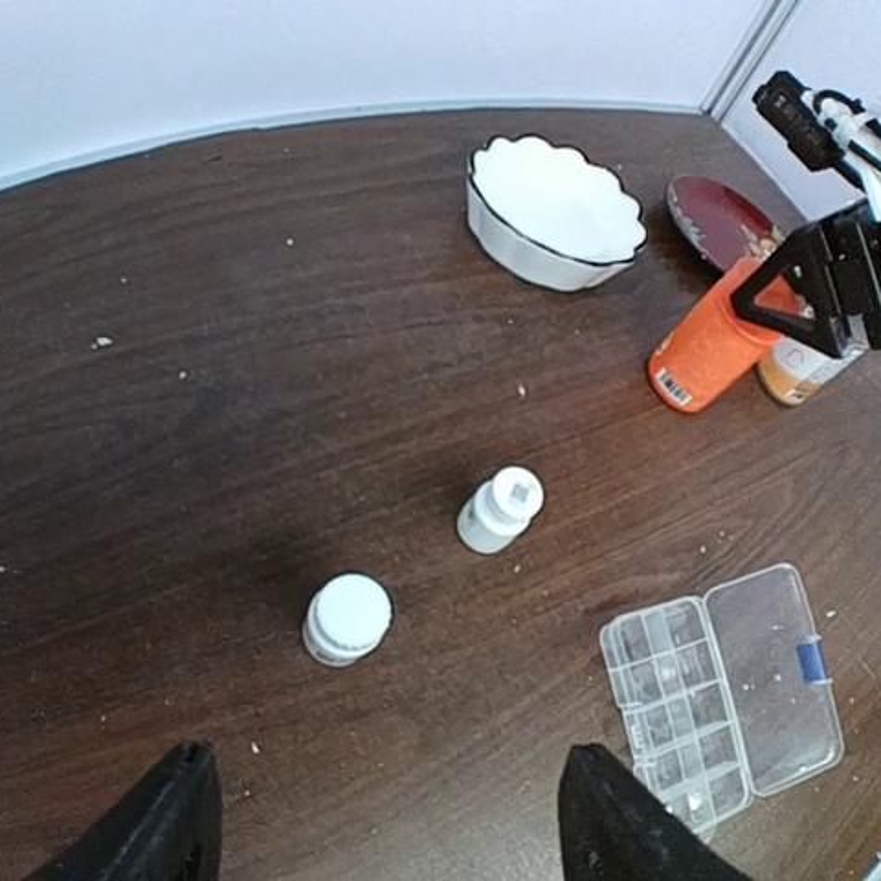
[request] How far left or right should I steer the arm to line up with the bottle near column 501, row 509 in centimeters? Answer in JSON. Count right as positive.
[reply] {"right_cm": 5.0}
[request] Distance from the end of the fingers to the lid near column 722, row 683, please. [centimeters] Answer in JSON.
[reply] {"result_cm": 29.3}
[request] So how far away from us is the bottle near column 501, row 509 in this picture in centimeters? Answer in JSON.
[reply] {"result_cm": 27.8}
